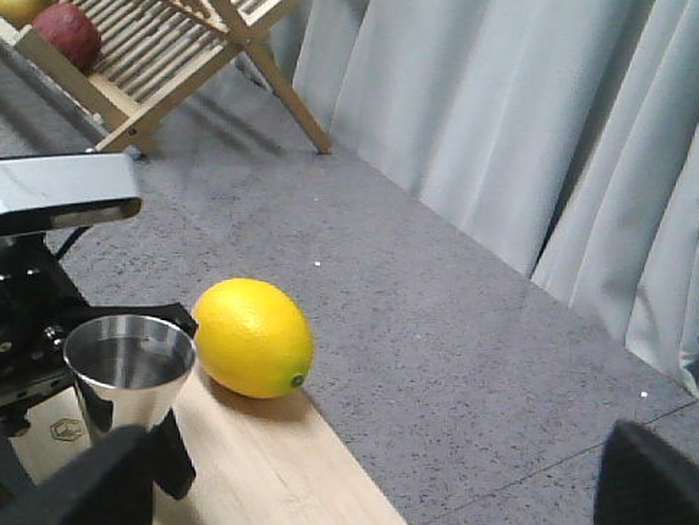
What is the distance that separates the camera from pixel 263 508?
1.192ft

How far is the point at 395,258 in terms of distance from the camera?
69.5cm

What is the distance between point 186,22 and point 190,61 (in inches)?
3.18

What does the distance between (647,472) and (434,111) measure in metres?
0.762

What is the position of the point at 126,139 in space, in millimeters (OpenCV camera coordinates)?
(-223, -123, 729)

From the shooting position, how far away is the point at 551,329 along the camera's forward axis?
0.640m

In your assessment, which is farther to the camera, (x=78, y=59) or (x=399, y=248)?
(x=78, y=59)

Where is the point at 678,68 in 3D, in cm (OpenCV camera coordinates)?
(26.4, -15.6, 56.3)

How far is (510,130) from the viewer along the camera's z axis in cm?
72.2

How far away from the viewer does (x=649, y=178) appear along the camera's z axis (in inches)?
23.74

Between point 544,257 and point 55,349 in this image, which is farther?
point 544,257

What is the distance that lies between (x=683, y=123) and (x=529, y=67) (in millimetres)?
169

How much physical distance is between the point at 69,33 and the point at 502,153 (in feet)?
1.572

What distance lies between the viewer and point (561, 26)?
65.7 cm

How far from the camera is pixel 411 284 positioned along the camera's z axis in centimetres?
65.4

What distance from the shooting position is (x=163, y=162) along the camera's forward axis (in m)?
0.767

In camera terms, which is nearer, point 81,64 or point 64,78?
point 64,78

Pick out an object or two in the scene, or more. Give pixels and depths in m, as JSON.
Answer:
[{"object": "lemon", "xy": [255, 336], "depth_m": 0.401}, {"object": "wooden dish rack", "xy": [169, 23], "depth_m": 0.829}]
